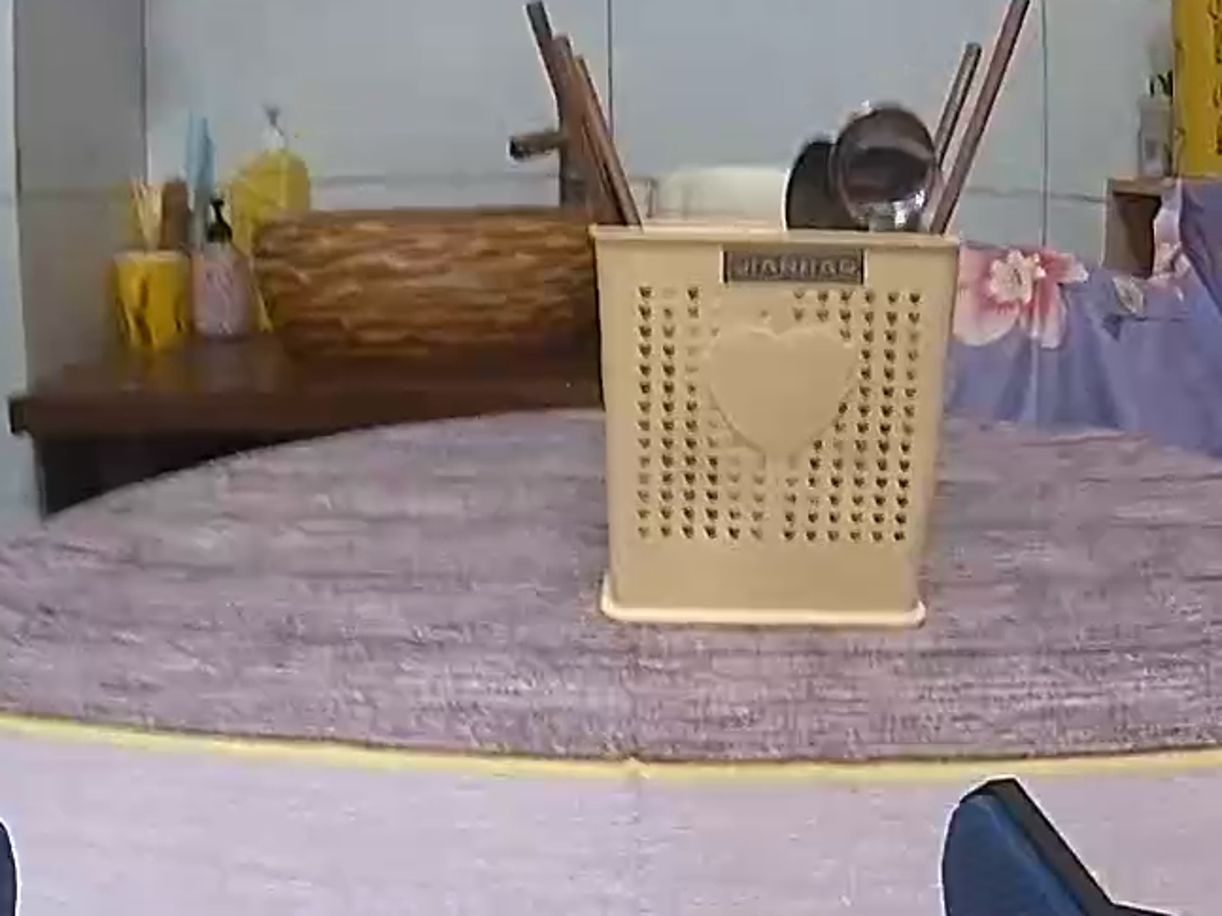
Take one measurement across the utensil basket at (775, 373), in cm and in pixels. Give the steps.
Real size ~ 12.9 cm
Opposite edges: (607, 423), (937, 429)
Apparent size = sqrt((937 - 607)**2 + (429 - 423)**2) = 330 px
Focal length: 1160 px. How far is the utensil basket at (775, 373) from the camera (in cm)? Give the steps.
Depth = focal length * real size / apparent size = 1160 * 12.9 / 330 = 45.3 cm
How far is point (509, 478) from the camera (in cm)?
68.1
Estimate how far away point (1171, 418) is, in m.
0.953
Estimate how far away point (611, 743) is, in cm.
36.4
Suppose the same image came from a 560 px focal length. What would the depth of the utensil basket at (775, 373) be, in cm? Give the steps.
Depth = focal length * real size / apparent size = 560 * 12.9 / 330 = 21.9 cm
